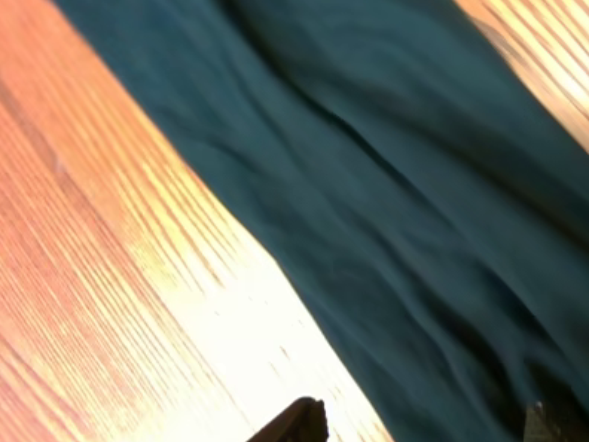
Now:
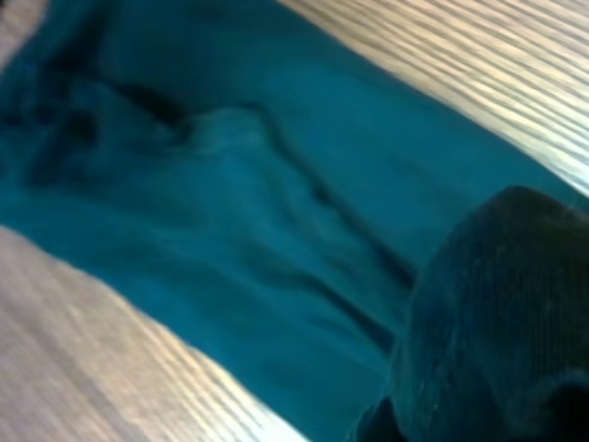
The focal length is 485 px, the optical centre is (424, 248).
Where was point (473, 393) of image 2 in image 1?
on the gripper
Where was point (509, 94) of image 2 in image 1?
out of view
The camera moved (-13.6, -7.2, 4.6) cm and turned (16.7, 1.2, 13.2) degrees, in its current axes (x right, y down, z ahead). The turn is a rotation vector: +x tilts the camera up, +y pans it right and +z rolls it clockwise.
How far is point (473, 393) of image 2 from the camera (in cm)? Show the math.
In image 1: it moves with the camera, so can't triangulate
Depth ~ 8.1 cm
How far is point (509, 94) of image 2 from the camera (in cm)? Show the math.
In image 1: out of view, so can't triangulate
Depth ~ 18.6 cm
